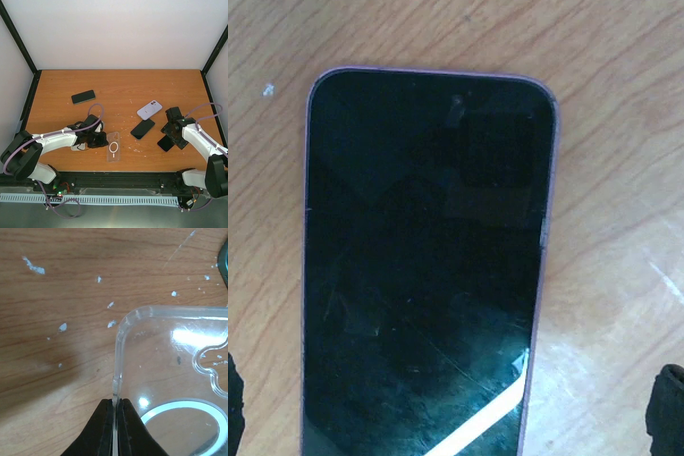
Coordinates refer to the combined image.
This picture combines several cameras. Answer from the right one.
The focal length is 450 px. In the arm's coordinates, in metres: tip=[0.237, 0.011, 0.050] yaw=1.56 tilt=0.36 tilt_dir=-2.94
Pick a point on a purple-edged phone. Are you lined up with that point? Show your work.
Purple-edged phone: pixel (424, 285)
Spot straight below the gripper: (458, 318)
Offset right in the picture ≈ -0.009 m
Offset up in the picture ≈ 0.010 m
Picture right, in the arm's axes = (cos(yaw), sin(yaw)) = (cos(1.56), sin(1.56)) = (0.011, 1.000)
Picture up, in the arm's axes = (-sin(yaw), cos(yaw)) = (-1.000, 0.011)
Move = offset right × picture right + offset up × picture up = -0.009 × (0.011, 1.000) + 0.010 × (-1.000, 0.011) = (-0.010, -0.009) m
Goal = tip + move = (0.237, 0.011) + (-0.010, -0.009) = (0.227, 0.002) m
Distance to move = √((-0.010)² + (-0.009)²) = 0.013 m
Lined up (within 0.02 m)? 0.013 < 0.02, so yes
